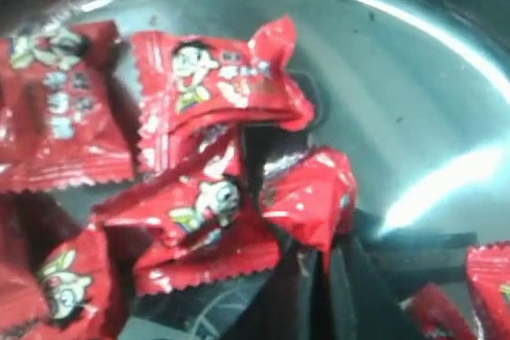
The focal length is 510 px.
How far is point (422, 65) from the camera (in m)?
0.123
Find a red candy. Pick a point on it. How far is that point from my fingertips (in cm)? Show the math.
Where the fingertips would meet: pixel (324, 270), depth ≈ 12.0 cm
Red candy: pixel (59, 138), depth ≈ 10.9 cm
Ahead = object depth − fingertip depth = 10.9 − 12.0 = -1.1 cm
Right of the fingertips ≈ -5.5 cm
Down from the fingertips ≈ -3.1 cm
Distance = √(ahead² + right² + down²) = √((-1.1)² + (-5.5)² + (-3.1)²) = 6.4 cm
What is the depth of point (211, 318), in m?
0.121
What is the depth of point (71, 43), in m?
0.110
